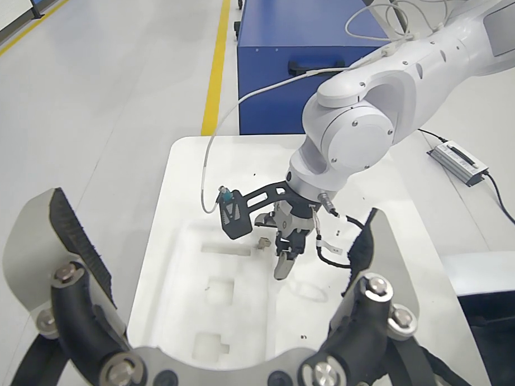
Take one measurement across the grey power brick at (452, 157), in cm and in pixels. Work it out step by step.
Physical size ≈ 28.9 cm
Edges: (437, 145), (482, 180)
Size in the image = √((482 − 437)² + (180 − 145)²) = 57 px
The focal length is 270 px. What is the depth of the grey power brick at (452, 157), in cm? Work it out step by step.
Distance = focal length × physical size / size in the image = 270 × 28.9 / 57 = 136.9 cm
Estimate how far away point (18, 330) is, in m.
1.031
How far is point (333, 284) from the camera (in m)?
0.500
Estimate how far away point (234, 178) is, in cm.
68.1
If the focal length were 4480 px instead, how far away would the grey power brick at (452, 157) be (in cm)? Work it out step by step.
Distance = focal length × physical size / size in the image = 4480 × 28.9 / 57 = 2271.4 cm
